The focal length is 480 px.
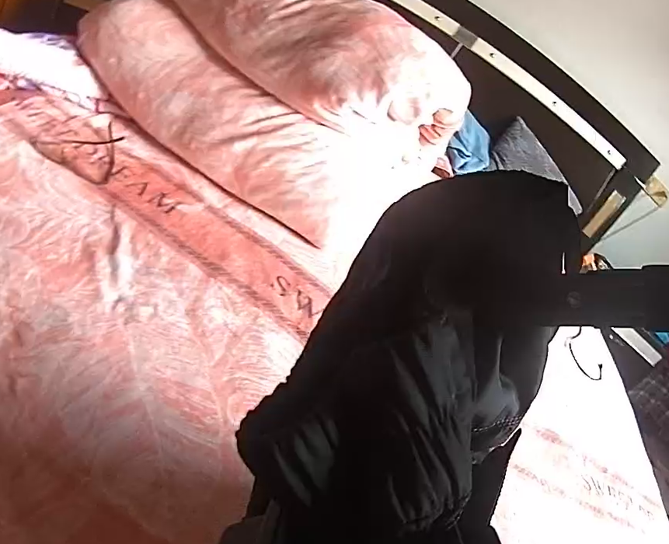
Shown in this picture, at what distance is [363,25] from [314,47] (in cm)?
8.7

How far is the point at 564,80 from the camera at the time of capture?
1668 millimetres

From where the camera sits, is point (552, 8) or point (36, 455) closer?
point (36, 455)

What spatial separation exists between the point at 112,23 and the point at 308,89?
0.387 metres

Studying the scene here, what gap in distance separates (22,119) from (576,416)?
44.07 inches

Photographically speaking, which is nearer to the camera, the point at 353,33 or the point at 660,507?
the point at 353,33

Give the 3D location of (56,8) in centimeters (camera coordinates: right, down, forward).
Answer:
(-112.6, -113.7, 150.1)

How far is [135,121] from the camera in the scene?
76.3 cm

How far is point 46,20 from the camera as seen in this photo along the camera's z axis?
154.5cm

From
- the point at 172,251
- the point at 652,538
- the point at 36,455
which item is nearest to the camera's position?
the point at 36,455

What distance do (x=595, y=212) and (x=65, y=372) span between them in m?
2.037

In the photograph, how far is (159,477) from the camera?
1.148ft

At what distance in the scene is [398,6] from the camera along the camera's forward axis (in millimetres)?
1651

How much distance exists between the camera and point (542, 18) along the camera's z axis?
1.585 meters

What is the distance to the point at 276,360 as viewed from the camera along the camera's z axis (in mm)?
525

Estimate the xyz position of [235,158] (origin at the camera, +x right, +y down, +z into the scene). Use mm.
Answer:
(-151, -178, 711)

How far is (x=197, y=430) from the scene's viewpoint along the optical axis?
0.404 meters

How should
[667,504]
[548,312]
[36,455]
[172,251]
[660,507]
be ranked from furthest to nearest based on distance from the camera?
[667,504]
[660,507]
[172,251]
[36,455]
[548,312]

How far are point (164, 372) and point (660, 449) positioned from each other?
8.722 feet

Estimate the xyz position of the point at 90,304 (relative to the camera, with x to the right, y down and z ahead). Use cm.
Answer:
(-25.1, 2.4, 44.7)

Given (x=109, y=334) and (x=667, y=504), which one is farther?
(x=667, y=504)

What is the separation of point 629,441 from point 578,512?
0.419m

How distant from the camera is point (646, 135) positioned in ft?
5.562
